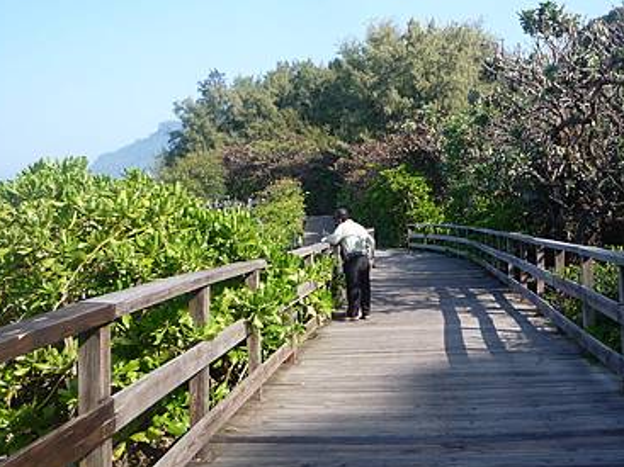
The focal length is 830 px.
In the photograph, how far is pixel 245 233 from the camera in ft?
21.3

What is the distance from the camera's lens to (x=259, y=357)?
6159 millimetres

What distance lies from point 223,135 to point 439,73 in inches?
1093

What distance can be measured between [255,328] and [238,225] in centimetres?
89

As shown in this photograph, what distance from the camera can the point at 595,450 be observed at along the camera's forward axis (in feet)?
14.3

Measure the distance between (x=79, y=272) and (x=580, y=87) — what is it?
8.88 meters

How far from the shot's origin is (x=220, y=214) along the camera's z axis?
6.53 meters

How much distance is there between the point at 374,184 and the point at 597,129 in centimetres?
2225

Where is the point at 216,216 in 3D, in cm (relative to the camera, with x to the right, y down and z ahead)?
(-72, -13, 645)

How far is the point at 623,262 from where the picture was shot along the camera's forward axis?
5.46 m

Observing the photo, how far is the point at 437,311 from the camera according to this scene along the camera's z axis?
37.6ft

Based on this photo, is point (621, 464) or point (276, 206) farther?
point (276, 206)

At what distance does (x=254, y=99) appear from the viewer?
66310 mm

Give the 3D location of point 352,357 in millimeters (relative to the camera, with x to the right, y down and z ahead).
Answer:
(389, 1180, 7911)

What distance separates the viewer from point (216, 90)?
7417cm

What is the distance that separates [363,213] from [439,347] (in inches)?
1154

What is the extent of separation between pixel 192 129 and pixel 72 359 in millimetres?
69162

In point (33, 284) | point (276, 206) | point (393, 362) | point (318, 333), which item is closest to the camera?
point (33, 284)

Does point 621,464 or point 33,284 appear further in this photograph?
point 33,284

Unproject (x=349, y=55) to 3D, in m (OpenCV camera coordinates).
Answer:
(2.37, -11.22, 52.60)

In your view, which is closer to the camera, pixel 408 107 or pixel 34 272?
pixel 34 272

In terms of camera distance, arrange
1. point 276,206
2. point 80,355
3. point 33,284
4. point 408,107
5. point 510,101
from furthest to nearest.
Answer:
point 408,107, point 276,206, point 510,101, point 33,284, point 80,355

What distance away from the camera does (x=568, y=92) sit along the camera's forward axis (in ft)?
39.0
